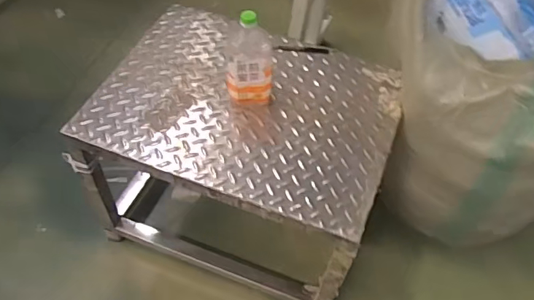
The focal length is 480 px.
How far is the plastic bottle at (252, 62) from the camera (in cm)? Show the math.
Edge pixels: (249, 10), (249, 104)
Real size ≈ 19.8 cm
Size in pixels = 104 - 10 = 94 px
Depth = focal length · real size / size in pixels = 480 · 19.8 / 94 = 101.1 cm
